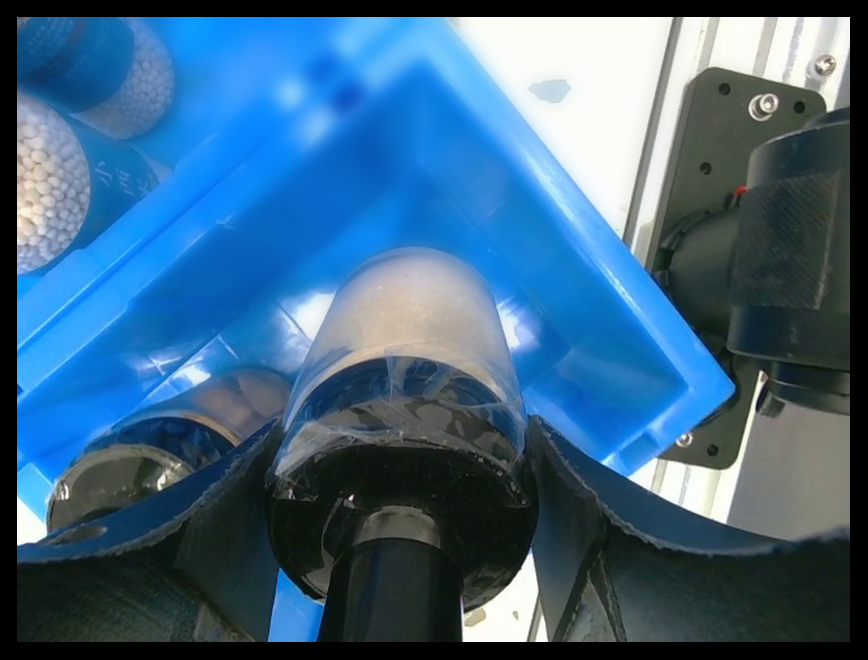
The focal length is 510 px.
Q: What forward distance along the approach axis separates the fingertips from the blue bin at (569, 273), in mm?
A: 56 mm
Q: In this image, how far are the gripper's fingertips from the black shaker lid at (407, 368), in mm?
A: 40 mm
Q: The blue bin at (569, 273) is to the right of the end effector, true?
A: Yes
